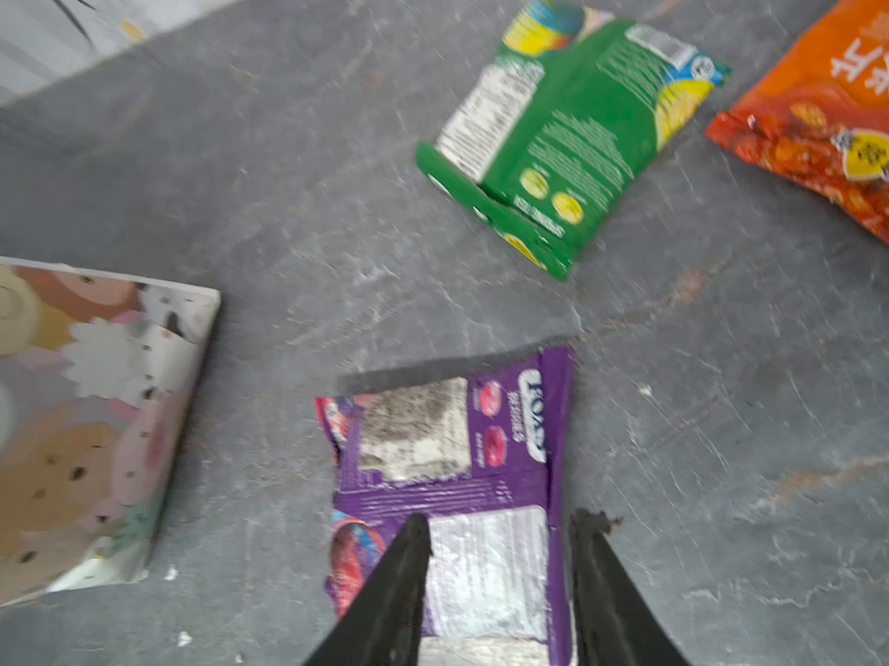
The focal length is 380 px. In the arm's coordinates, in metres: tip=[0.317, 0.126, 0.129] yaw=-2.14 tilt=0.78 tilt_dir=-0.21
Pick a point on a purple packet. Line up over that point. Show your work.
Purple packet: at (455, 439)
Where the gripper would land: (558, 479)
Offset right in the picture: about -0.050 m
Offset up in the picture: about 0.018 m
Picture right, in the arm's axes = (cos(yaw), sin(yaw)) = (cos(-2.14), sin(-2.14)) = (-0.539, -0.842)
Picture up, in the arm's axes = (-sin(yaw), cos(yaw)) = (0.842, -0.539)
Move = offset right * picture right + offset up * picture up = -0.050 * (-0.539, -0.842) + 0.018 * (0.842, -0.539) = (0.042, 0.032) m
New position = tip + move = (0.317, 0.126) + (0.042, 0.032) = (0.359, 0.158) m
Length of the move = sqrt(0.042^2 + 0.032^2) = 0.053 m
Lined up to begin with (within 0.02 m)? 0.053 >= 0.02, so no
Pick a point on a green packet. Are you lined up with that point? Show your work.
Green packet: at (572, 131)
Where the gripper would land: (558, 479)
Offset right in the picture: about 0.018 m
Offset up in the picture: about 0.171 m
Picture right, in the arm's axes = (cos(yaw), sin(yaw)) = (cos(-2.14), sin(-2.14)) = (-0.539, -0.842)
Picture up, in the arm's axes = (-sin(yaw), cos(yaw)) = (0.842, -0.539)
Move = offset right * picture right + offset up * picture up = 0.018 * (-0.539, -0.842) + 0.171 * (0.842, -0.539) = (0.134, -0.107) m
New position = tip + move = (0.317, 0.126) + (0.134, -0.107) = (0.451, 0.019) m
Length of the move = sqrt(0.134^2 + (-0.107)^2) = 0.171 m
Lined up (within 0.02 m)? 0.171 >= 0.02, so no
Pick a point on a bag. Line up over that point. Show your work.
Bag: at (63, 403)
Where the gripper would land: (558, 479)
Offset right in the picture: about -0.253 m
Offset up in the picture: about 0.037 m
Picture right, in the arm's axes = (cos(yaw), sin(yaw)) = (cos(-2.14), sin(-2.14)) = (-0.539, -0.842)
Picture up, in the arm's axes = (-sin(yaw), cos(yaw)) = (0.842, -0.539)
Move = offset right * picture right + offset up * picture up = -0.253 * (-0.539, -0.842) + 0.037 * (0.842, -0.539) = (0.168, 0.193) m
New position = tip + move = (0.317, 0.126) + (0.168, 0.193) = (0.485, 0.319) m
Length of the move = sqrt(0.168^2 + 0.193^2) = 0.256 m
Lined up to begin with (within 0.02 m)? 0.256 >= 0.02, so no
